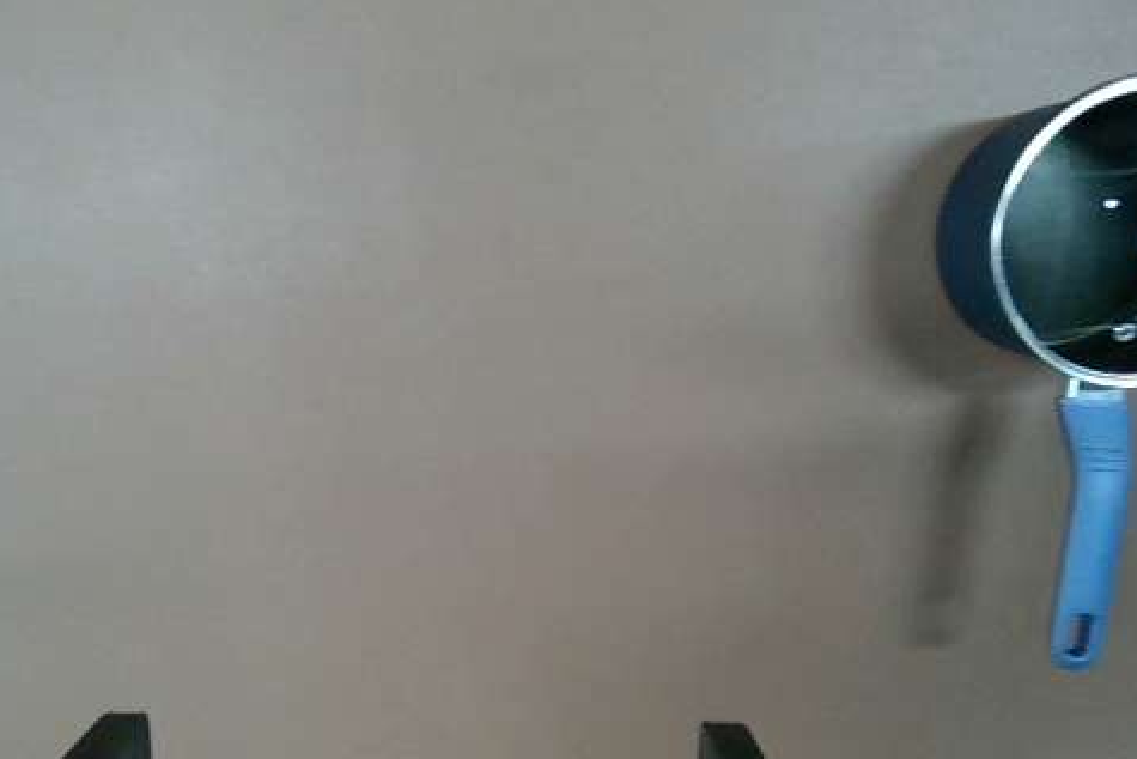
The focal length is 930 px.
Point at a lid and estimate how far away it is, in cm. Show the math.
Position in the image: (1116, 264)
Opposite edges: (1117, 82), (1117, 384)
Apparent span = 384 − 82 = 302 px
Real span ≈ 16.4 cm
Distance from the camera = focal length × real span / apparent span = 930 × 16.4 / 302 = 50.5 cm
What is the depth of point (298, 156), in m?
0.595
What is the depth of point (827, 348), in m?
0.610
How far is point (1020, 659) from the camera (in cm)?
64.5
